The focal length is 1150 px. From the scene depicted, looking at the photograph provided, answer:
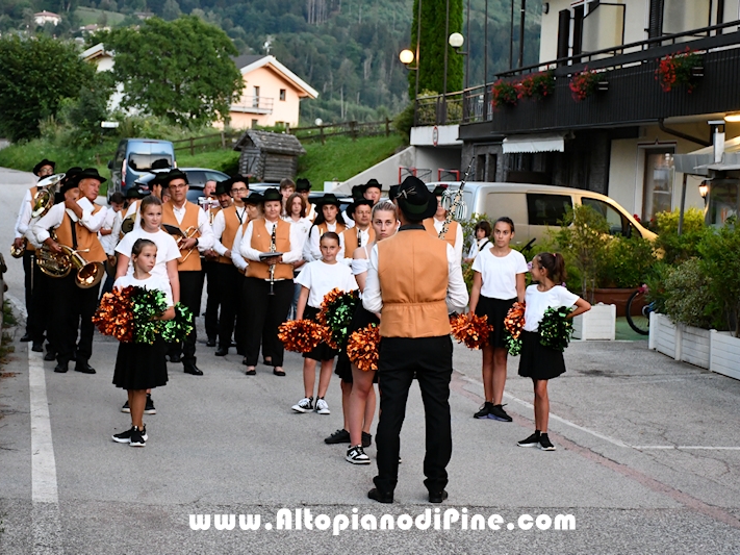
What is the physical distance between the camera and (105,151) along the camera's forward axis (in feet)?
199

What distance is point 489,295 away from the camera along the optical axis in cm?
1022

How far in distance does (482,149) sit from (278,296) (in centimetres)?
2486

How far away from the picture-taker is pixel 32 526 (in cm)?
658

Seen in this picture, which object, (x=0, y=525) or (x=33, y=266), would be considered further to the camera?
(x=33, y=266)

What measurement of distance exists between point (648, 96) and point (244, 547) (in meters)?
18.5

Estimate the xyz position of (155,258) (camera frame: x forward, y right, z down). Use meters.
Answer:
(9.46, -1.75, -0.15)

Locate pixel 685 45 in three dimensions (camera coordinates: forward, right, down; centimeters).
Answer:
(2194, 602, -443)

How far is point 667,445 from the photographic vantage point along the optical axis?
9.51 m

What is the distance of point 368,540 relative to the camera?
6555 mm

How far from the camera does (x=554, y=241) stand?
1704 cm

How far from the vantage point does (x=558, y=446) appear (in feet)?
30.5

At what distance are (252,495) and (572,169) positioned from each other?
2441 centimetres

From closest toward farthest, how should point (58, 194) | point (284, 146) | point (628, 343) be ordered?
point (58, 194) < point (628, 343) < point (284, 146)

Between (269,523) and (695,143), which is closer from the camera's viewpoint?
(269,523)

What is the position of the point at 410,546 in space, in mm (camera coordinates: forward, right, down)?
(6451, 227, 1503)

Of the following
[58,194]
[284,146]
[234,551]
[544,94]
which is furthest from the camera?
[284,146]

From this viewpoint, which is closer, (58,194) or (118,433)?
(118,433)

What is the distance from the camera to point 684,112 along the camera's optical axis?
21.7 meters

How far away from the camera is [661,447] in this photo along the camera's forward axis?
9413 mm

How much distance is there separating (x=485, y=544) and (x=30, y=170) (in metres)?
58.7

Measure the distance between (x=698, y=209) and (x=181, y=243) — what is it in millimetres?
14170

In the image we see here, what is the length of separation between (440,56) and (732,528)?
39921 millimetres
